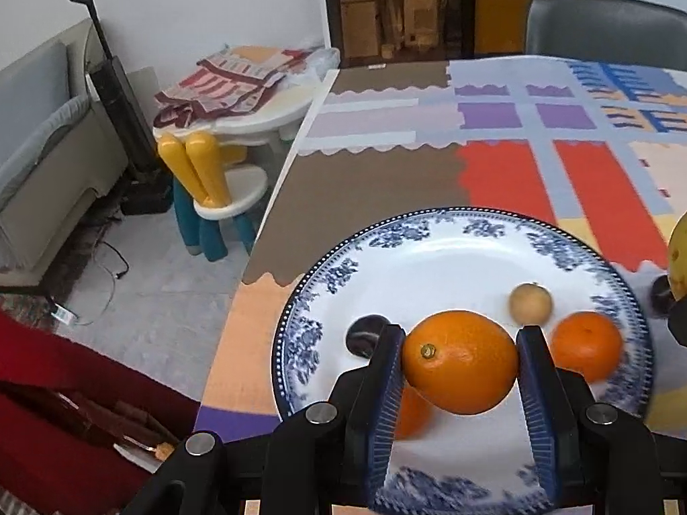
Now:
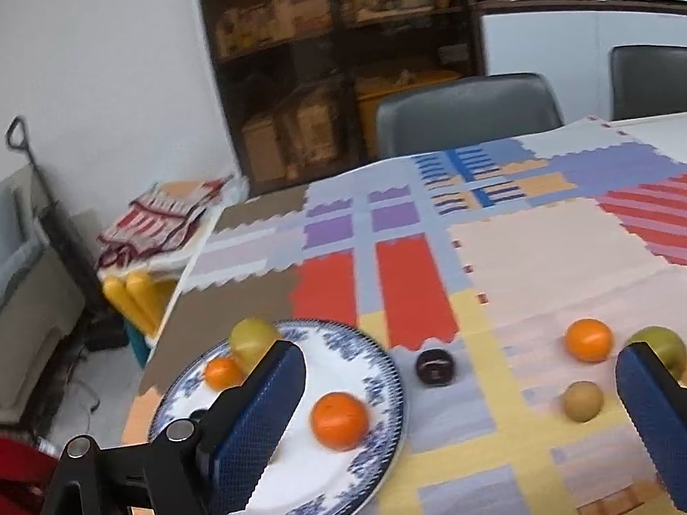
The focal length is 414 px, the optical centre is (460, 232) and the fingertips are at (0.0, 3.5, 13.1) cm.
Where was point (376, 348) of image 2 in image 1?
[600, 262]
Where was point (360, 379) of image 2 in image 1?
[587, 296]
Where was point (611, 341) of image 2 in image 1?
out of view
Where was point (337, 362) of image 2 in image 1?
[552, 270]
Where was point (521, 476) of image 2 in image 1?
out of view
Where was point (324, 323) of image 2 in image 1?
[523, 219]
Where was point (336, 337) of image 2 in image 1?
[544, 239]
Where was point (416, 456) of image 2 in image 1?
[662, 397]
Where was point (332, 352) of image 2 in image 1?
[543, 258]
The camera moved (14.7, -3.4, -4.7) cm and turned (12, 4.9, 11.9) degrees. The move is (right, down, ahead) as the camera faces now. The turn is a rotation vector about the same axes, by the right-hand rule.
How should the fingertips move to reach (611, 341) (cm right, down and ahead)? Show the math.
Match in image 1: out of view, so can't triangulate
Estimated depth ~ 28.3 cm
Right of the camera ~ 11.1 cm
Down from the camera ~ 8.0 cm
From the fingertips = (right, down, depth) - fingertips = (11.1, 8.0, 28.3) - (0.0, 3.5, 13.1) = (11.1, 4.5, 15.2) cm
Is that point where the fingertips would close? no
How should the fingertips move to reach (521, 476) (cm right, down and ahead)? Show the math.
Match in image 1: out of view, so can't triangulate
Estimated depth ~ 22.2 cm
Right of the camera ~ 3.7 cm
Down from the camera ~ 15.1 cm
From the fingertips = (right, down, depth) - fingertips = (3.7, 15.1, 22.2) - (0.0, 3.5, 13.1) = (3.7, 11.6, 9.1) cm
Is that point where the fingertips would close? no
